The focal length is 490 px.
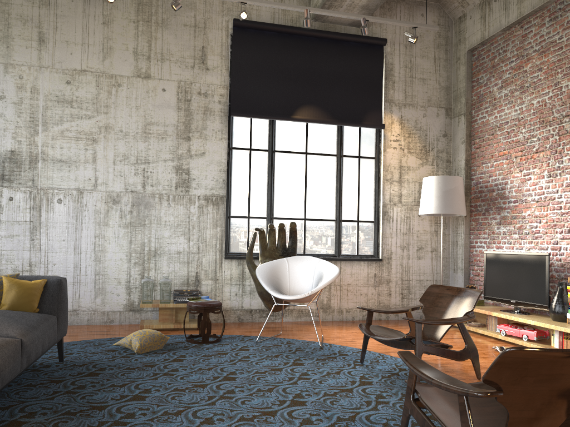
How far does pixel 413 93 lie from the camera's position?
810 centimetres

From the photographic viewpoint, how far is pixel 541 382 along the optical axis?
82.7 inches

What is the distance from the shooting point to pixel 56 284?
175 inches

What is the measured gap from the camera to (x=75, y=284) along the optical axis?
22.2ft

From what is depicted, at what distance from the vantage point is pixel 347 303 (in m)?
7.73

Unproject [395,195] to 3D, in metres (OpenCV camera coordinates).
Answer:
(1.79, -0.55, 7.98)

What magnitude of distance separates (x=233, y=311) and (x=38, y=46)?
14.9 feet

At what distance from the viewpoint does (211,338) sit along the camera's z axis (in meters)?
6.04

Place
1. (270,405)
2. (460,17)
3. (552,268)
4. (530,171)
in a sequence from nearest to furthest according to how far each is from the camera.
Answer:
(270,405), (552,268), (530,171), (460,17)

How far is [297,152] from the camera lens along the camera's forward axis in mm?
7688

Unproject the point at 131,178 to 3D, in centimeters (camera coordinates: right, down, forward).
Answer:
(-218, -72, 697)

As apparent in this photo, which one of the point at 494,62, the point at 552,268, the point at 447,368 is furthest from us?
the point at 494,62

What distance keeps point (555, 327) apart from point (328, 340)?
2.53 meters

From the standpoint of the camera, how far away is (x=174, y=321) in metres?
6.64

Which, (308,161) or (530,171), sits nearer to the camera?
(530,171)

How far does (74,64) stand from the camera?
22.4 feet

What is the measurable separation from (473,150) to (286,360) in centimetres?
484

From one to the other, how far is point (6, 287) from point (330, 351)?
3257mm

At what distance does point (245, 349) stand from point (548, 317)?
12.1 ft

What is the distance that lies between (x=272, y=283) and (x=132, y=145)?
290 cm

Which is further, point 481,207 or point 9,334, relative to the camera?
point 481,207

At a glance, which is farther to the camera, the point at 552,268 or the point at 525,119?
the point at 525,119

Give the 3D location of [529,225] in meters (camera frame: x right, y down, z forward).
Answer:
(3.27, -0.05, 6.60)
